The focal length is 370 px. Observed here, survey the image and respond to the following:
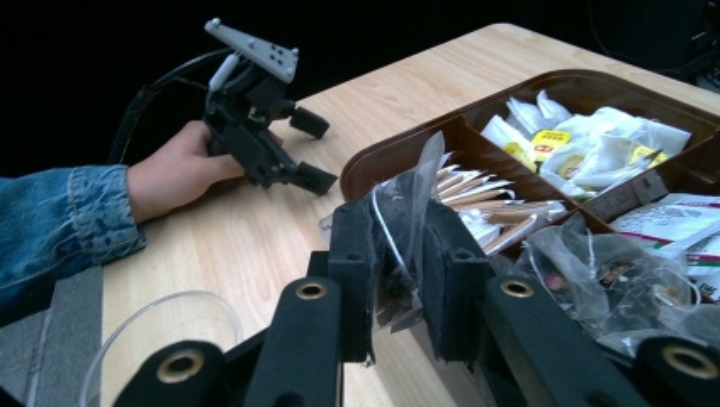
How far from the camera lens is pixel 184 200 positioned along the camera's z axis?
0.343 metres

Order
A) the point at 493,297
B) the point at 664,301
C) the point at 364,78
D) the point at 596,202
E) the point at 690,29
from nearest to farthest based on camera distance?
1. the point at 493,297
2. the point at 664,301
3. the point at 596,202
4. the point at 364,78
5. the point at 690,29

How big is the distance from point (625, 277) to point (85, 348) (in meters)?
1.303

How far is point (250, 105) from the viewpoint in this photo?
0.318m

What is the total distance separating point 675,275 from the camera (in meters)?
0.189

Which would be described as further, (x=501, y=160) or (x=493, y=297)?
(x=501, y=160)

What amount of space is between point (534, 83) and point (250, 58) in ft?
0.804

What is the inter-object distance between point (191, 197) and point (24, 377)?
1.118 metres

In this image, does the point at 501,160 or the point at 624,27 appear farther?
the point at 624,27

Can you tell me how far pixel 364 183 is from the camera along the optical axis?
0.293 m

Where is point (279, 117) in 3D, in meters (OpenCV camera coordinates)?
(-0.084, -0.090, 0.389)

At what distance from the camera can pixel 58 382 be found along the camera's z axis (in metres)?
0.981

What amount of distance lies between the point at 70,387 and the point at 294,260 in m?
1.063

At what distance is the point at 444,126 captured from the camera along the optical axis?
311mm

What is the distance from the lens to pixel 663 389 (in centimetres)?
5.2

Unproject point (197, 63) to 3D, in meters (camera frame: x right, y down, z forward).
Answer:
(-0.149, -0.129, 0.339)

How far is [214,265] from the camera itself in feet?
1.031
